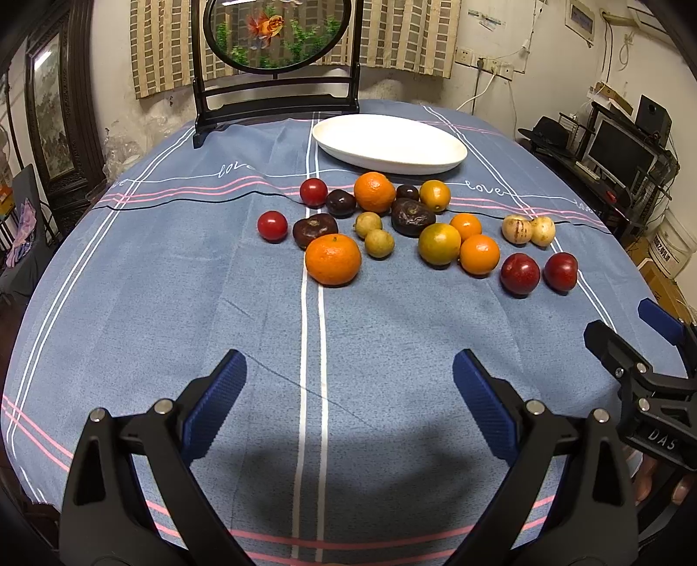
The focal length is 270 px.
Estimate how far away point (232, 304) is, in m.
0.196
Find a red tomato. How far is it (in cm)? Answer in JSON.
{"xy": [272, 224], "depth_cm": 23.9}
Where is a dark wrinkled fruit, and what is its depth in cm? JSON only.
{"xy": [308, 228], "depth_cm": 23.7}
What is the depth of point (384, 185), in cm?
26.5
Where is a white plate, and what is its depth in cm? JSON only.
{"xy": [376, 142], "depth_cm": 43.0}
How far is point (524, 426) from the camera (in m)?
0.059
